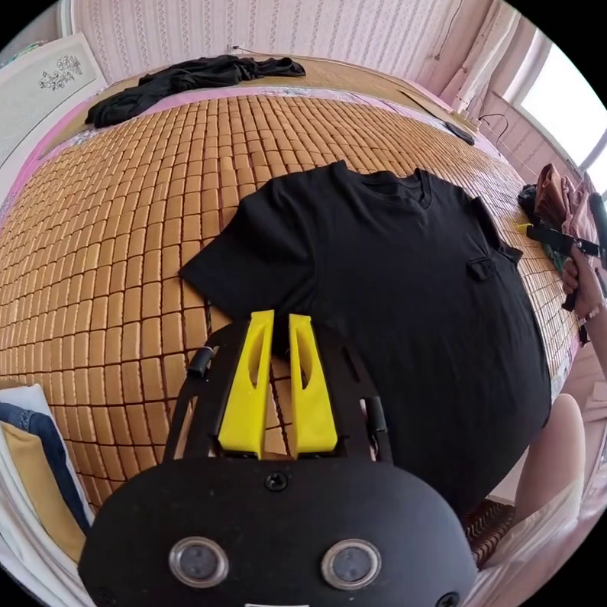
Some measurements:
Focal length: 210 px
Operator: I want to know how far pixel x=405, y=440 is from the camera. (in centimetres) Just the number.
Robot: 20.8
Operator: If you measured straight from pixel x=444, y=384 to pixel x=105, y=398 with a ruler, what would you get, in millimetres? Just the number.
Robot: 422
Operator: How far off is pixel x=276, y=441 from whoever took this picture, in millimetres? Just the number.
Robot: 189
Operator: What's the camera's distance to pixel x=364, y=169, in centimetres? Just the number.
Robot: 37.3
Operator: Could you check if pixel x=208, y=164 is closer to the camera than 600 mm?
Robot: yep
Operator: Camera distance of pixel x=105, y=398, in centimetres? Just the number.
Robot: 16.4
